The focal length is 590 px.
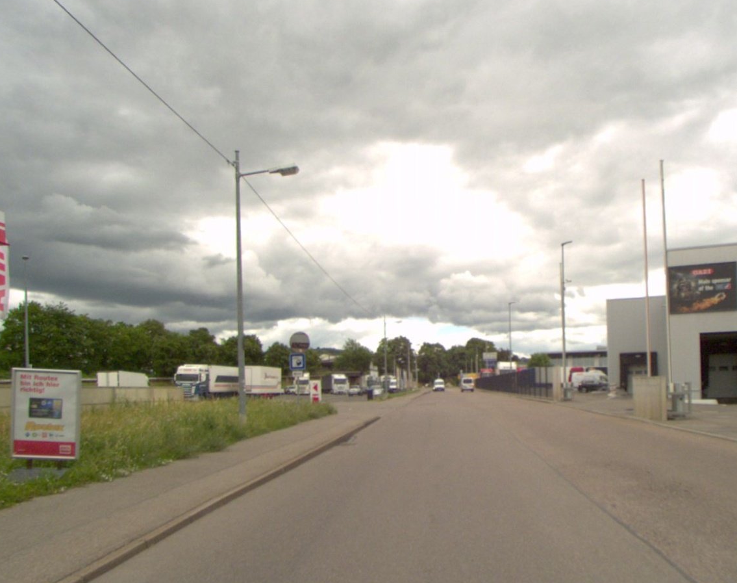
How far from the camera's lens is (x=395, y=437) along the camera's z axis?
17731 mm

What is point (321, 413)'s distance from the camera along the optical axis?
76.7 feet

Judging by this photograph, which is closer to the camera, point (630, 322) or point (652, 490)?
point (652, 490)

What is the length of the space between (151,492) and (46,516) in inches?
62.8

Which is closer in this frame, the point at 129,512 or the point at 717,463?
the point at 129,512

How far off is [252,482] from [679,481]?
6.72 m

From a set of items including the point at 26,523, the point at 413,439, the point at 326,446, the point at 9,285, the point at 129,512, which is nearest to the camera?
the point at 26,523

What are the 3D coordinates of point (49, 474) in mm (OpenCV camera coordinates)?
(-4231, 2515, 8301)

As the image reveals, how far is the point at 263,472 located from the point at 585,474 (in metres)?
5.76

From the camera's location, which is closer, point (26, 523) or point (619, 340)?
point (26, 523)

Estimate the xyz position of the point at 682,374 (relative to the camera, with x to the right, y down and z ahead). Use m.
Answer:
(20.00, 5.12, 34.77)

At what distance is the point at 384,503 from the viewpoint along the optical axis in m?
7.80

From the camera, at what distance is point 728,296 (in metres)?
34.2

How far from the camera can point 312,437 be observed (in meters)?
17.0

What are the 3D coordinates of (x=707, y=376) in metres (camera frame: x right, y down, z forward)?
(24.77, 6.10, 39.71)

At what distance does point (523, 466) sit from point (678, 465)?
9.06 feet

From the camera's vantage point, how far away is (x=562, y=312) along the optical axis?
34.0 metres

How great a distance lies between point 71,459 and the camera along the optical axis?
8.65 m

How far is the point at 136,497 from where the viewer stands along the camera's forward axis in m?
8.50

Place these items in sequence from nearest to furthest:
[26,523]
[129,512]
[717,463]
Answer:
[26,523]
[129,512]
[717,463]

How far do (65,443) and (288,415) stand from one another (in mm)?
11707

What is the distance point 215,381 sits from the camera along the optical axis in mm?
65473

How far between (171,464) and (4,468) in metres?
2.75
